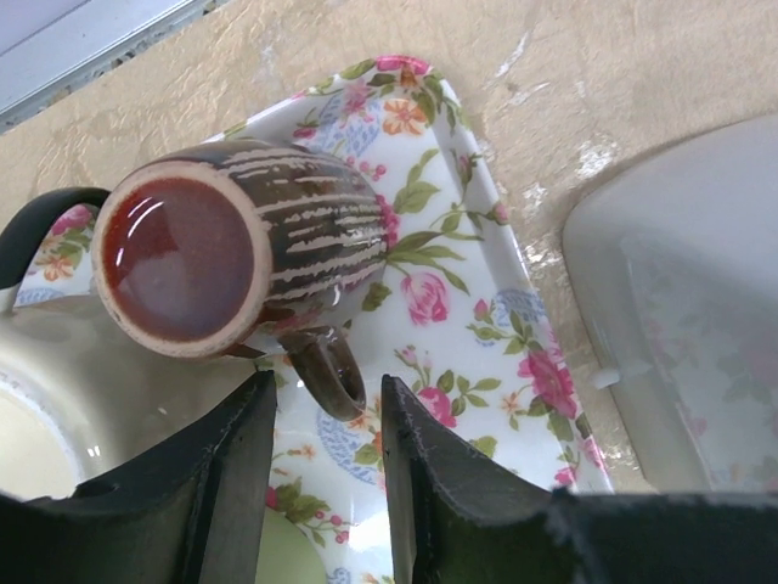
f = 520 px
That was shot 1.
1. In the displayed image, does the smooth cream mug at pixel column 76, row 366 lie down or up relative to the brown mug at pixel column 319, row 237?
down
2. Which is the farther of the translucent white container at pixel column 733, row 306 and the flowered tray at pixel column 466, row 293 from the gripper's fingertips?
the translucent white container
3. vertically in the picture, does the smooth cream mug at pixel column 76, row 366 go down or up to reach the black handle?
up
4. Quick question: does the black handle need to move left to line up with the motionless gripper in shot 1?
no
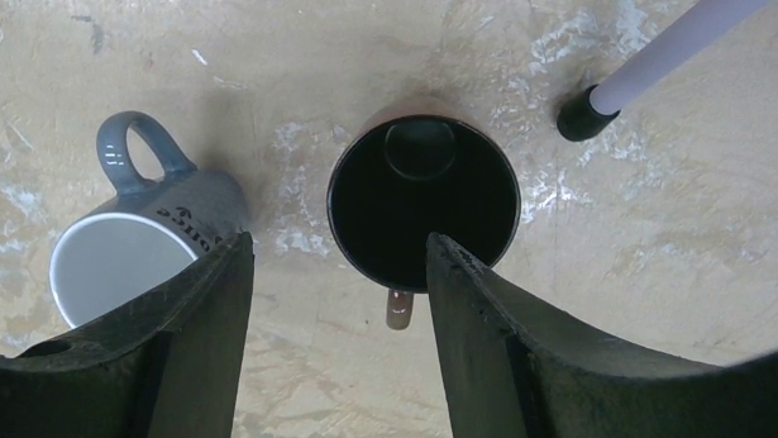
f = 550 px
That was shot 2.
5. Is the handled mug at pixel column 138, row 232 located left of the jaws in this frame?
yes
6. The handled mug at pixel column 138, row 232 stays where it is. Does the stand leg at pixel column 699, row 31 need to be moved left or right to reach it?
left
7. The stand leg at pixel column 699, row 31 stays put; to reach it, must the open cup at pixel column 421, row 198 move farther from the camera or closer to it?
closer
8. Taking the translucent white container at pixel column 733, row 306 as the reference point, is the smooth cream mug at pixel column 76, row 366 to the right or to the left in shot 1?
left
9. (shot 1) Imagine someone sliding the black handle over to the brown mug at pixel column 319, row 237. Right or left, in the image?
right
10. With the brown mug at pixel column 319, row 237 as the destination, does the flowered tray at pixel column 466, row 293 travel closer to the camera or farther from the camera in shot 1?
closer
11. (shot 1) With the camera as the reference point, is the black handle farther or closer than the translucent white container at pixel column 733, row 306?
farther
